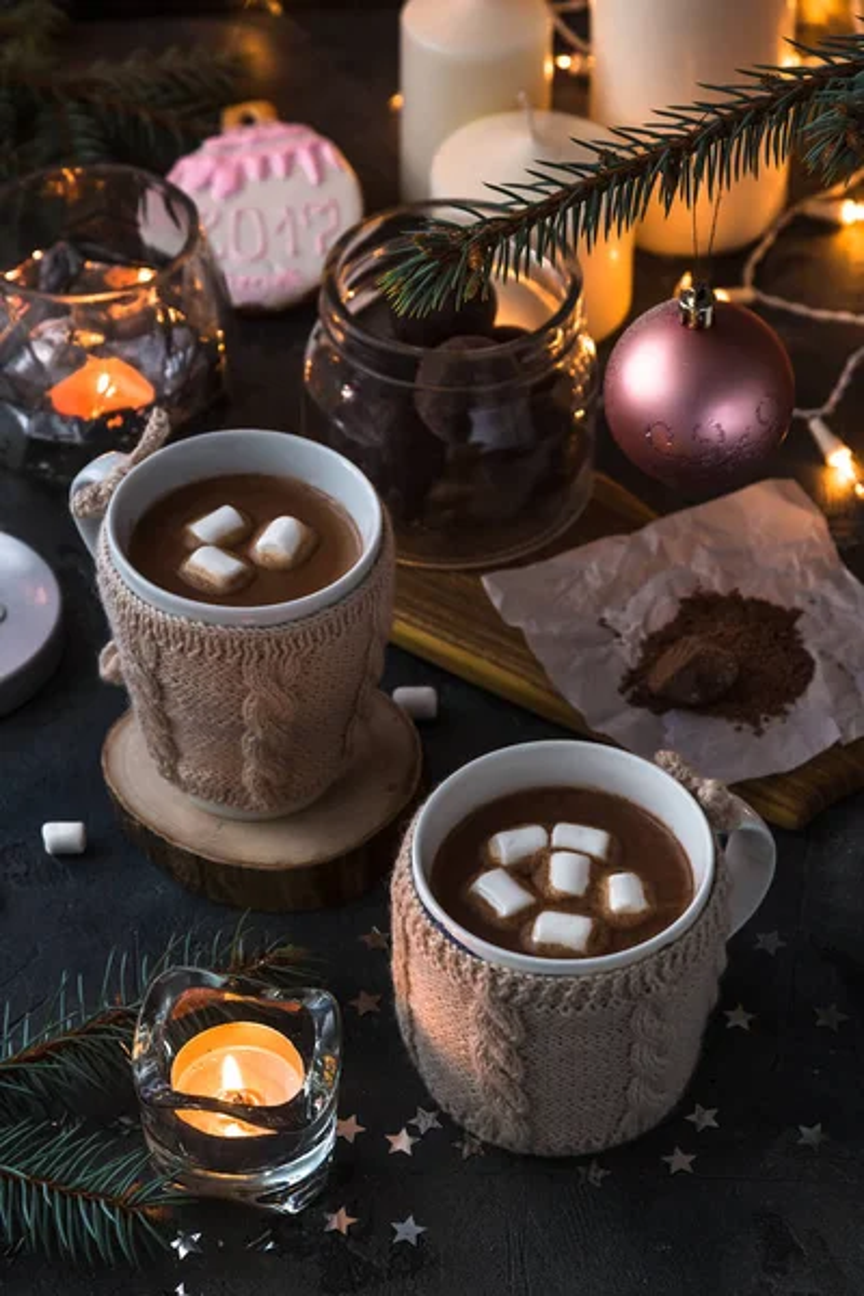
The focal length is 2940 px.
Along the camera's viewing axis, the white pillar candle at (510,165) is 1061 millimetres out.
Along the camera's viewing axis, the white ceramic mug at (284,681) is 854 millimetres out.
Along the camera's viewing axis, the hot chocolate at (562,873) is 813 millimetres out.
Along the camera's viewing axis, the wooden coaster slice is 905 millimetres out.
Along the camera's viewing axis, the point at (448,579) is 1002 millimetres out.
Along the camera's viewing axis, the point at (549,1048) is 797 millimetres out.
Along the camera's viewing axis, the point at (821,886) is 914 millimetres out.
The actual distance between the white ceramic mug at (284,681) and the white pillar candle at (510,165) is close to 286 millimetres.
